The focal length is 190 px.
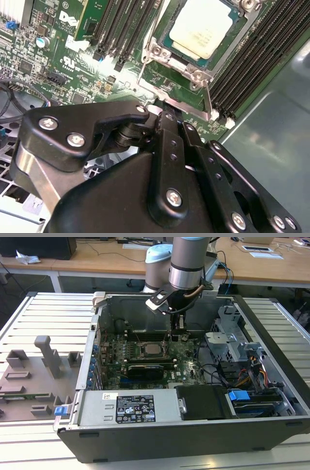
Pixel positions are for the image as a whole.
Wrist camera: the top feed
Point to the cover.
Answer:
(180, 104)

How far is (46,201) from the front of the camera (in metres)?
0.063

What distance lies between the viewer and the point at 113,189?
0.061 meters

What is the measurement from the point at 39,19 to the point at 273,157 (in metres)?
0.230

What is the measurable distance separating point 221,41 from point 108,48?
10.0 cm

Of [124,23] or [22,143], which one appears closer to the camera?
[22,143]

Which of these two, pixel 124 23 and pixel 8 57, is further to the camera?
pixel 8 57

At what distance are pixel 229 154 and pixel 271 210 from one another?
0.040m

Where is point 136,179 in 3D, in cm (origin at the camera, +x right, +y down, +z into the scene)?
(-0.6, 2.3, 7.0)

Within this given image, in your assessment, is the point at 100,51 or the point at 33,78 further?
the point at 33,78

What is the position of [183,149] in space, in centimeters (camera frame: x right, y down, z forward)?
(1.4, 1.6, 9.4)

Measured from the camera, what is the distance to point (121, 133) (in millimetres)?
109

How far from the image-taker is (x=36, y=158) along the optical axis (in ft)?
0.215

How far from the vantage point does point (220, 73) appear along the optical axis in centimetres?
18.8

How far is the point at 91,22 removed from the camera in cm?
15.2

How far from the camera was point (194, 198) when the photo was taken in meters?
0.075

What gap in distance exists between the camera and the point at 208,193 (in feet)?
0.251

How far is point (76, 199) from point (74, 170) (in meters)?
0.017

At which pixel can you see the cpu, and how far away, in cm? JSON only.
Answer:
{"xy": [200, 26], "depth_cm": 16.1}
